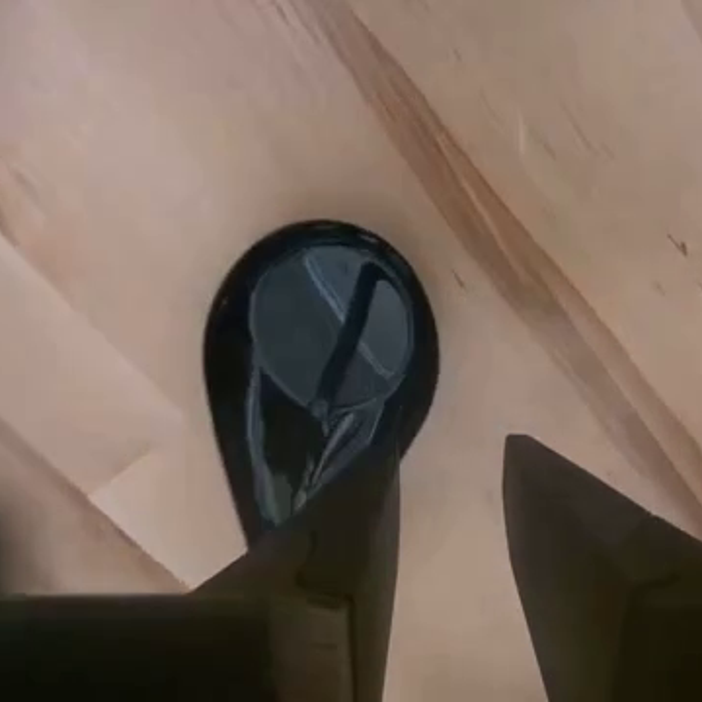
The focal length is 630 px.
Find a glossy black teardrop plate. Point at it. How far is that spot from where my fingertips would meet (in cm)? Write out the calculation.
Where the fingertips would meet: pixel (458, 463), depth ~ 10.9 cm
Glossy black teardrop plate: pixel (318, 332), depth ~ 13.7 cm
Ahead = object depth - fingertip depth = 13.7 - 10.9 = 2.8 cm
Right of the fingertips ~ -2.7 cm
Down from the fingertips ~ -2.4 cm
Total distance = sqrt(ahead**2 + right**2 + down**2) = sqrt(2.8**2 + (-2.7)**2 + (-2.4)**2) = 4.6 cm
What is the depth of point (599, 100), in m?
0.118
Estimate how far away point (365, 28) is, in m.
0.118
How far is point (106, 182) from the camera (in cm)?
13.8
